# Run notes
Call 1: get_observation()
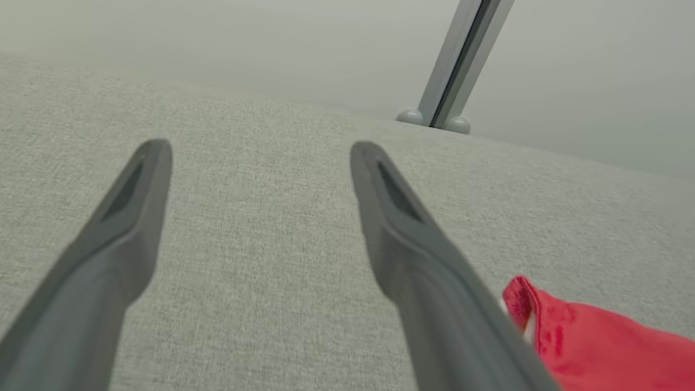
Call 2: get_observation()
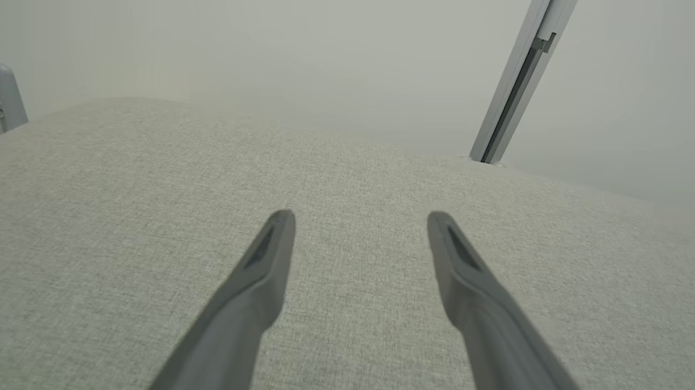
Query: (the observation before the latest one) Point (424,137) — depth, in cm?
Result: ~43 cm
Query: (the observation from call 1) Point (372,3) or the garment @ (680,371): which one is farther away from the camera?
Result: Point (372,3)
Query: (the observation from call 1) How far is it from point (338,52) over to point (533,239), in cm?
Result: ~44 cm
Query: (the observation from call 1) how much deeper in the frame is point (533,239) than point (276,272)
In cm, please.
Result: ~8 cm
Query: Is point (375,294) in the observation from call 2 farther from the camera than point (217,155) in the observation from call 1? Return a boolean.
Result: False
